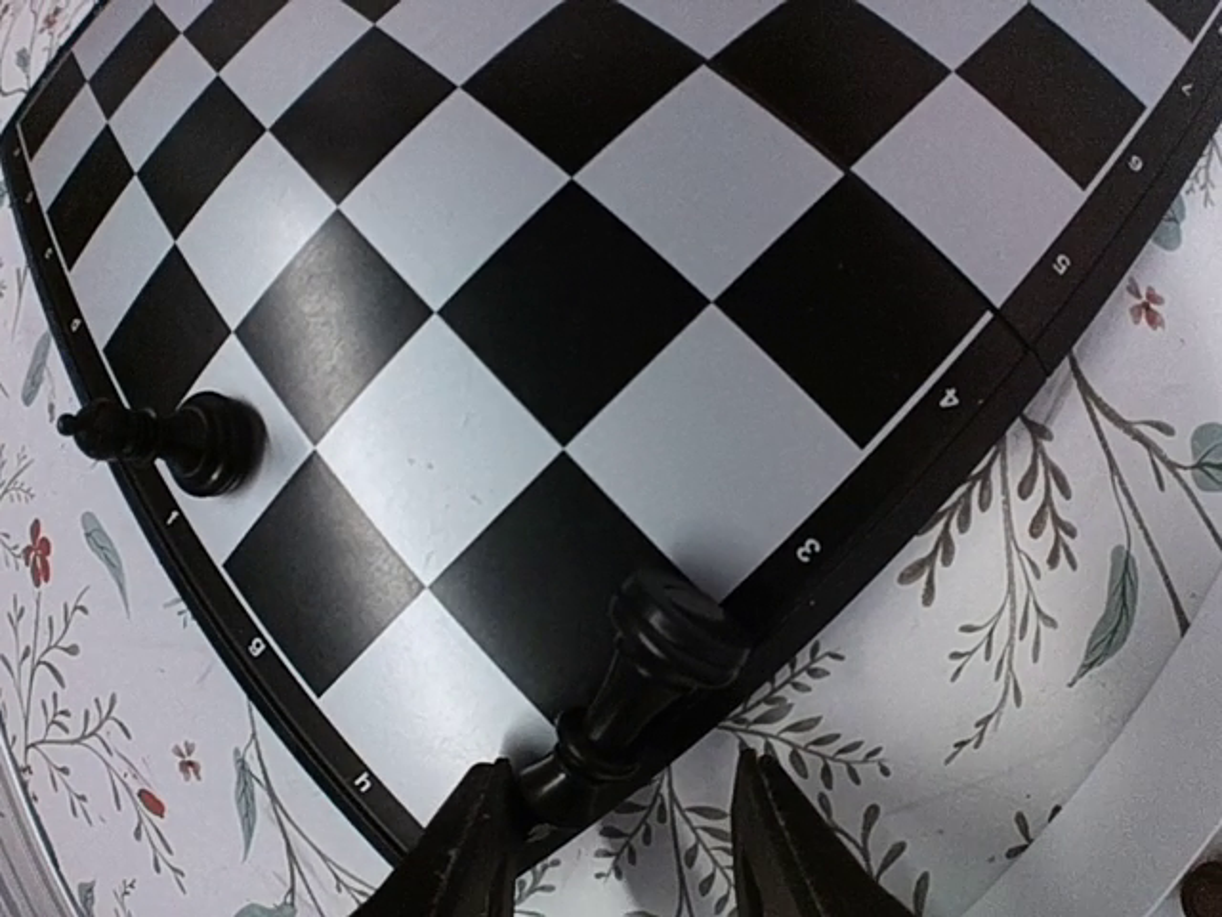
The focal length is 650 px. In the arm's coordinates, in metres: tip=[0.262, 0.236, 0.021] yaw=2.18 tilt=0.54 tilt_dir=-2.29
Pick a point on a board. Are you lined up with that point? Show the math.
Board: pixel (583, 295)
Spot straight below the gripper: (622, 787)
Gap right in the image ≈ -0.004 m
Gap up in the image ≈ 0.077 m
Image right, in the arm's axes = (cos(yaw), sin(yaw)) = (cos(2.18), sin(2.18)) = (-0.572, 0.820)
Image up, in the arm's axes = (-sin(yaw), cos(yaw)) = (-0.820, -0.572)
Move = gap right × image right + gap up × image up = -0.004 × (-0.572, 0.820) + 0.077 × (-0.820, -0.572) = (-0.061, -0.047) m
Goal = tip + move = (0.262, 0.236) + (-0.061, -0.047) = (0.201, 0.189) m
Distance to move = √((-0.061)² + (-0.047)²) = 0.077 m
Lined up (within 0.02 m)? 0.077 ≥ 0.02, so no
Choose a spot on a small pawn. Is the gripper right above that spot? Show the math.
Small pawn: pixel (210, 444)
Spot straight below the gripper: (622, 787)
Gap right in the image ≈ -0.070 m
Gap up in the image ≈ 0.056 m
Image right, in the arm's axes = (cos(yaw), sin(yaw)) = (cos(2.18), sin(2.18)) = (-0.572, 0.820)
Image up, in the arm's axes = (-sin(yaw), cos(yaw)) = (-0.820, -0.572)
Move = gap right × image right + gap up × image up = -0.070 × (-0.572, 0.820) + 0.056 × (-0.820, -0.572) = (-0.006, -0.089) m
Goal = tip + move = (0.262, 0.236) + (-0.006, -0.089) = (0.256, 0.147) m
Distance to move = √((-0.006)² + (-0.089)²) = 0.089 m
Lined up (within 0.02 m)? 0.089 ≥ 0.02, so no
